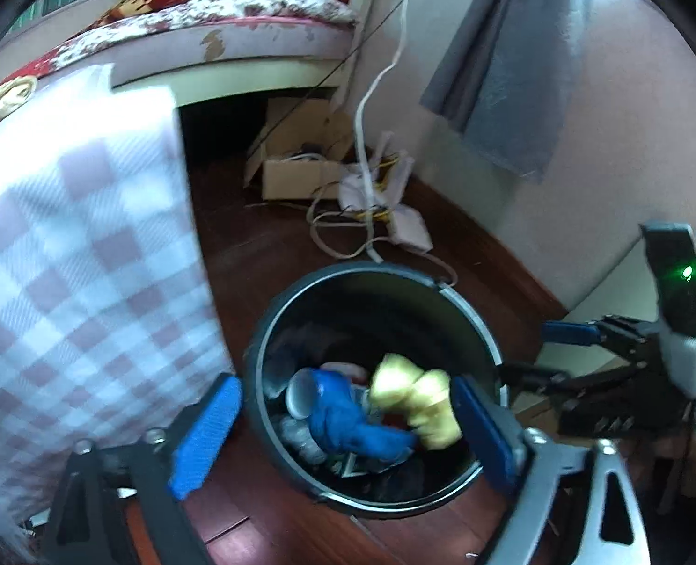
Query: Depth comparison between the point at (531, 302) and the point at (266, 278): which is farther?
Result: point at (531, 302)
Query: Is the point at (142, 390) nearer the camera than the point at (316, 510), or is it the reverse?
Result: point at (142, 390)
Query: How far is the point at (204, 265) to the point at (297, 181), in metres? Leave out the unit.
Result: 0.309
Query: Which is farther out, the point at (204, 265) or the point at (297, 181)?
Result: point at (297, 181)
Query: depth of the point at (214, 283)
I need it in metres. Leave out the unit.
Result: 0.527
